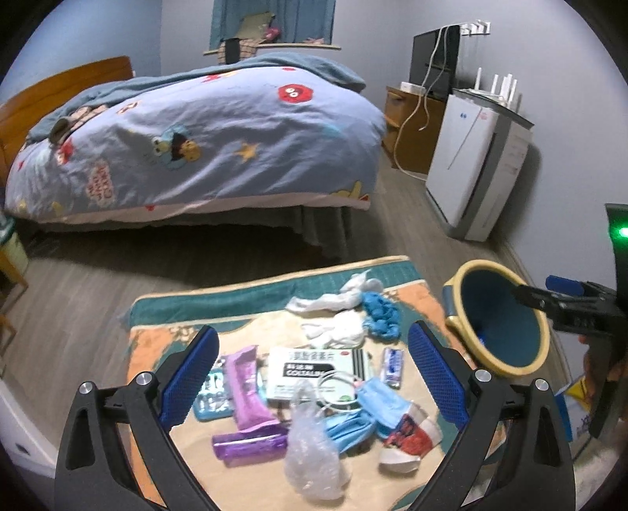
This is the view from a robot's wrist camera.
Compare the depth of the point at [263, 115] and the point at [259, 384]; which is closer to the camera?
The point at [259, 384]

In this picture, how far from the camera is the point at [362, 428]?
0.206 meters

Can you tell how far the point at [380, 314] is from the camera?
0.323 meters

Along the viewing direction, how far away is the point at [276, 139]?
0.440 meters

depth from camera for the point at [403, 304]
0.374 meters

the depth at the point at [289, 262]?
0.742 meters

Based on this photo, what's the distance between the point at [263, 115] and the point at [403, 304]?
0.455 meters

